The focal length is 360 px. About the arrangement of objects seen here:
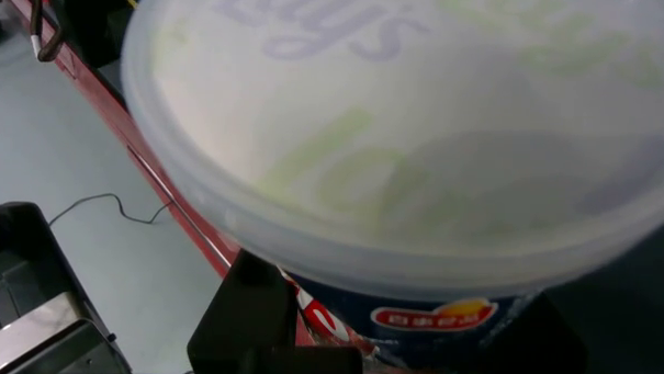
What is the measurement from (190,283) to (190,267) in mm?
62

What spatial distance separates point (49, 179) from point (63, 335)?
1.385 meters

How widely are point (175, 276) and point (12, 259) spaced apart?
2.694 ft

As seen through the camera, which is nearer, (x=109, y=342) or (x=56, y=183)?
(x=109, y=342)

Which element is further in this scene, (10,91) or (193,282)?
(10,91)

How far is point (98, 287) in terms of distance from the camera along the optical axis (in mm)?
1302

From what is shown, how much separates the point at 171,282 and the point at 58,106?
3.672ft

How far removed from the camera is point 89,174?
1540 millimetres

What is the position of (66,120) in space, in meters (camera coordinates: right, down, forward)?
(-1.240, -0.312, 1.691)

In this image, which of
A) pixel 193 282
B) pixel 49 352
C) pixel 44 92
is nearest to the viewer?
pixel 49 352

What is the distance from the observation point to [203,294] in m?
1.259

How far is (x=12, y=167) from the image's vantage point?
1.567 metres

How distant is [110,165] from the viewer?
1.562 metres

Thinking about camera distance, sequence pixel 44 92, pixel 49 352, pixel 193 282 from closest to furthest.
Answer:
pixel 49 352, pixel 193 282, pixel 44 92

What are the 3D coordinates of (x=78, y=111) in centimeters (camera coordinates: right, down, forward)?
(-120.2, -35.8, 171.8)

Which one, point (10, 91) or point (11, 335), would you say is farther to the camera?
point (10, 91)

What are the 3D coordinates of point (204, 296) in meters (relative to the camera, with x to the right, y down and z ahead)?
(-0.443, 0.383, 1.252)

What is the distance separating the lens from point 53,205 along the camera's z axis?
147.0 centimetres

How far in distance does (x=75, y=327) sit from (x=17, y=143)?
1632mm

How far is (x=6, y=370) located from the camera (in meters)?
0.425

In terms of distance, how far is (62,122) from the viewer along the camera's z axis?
168.4 centimetres

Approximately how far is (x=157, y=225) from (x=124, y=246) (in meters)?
0.138

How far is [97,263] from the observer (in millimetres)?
1348
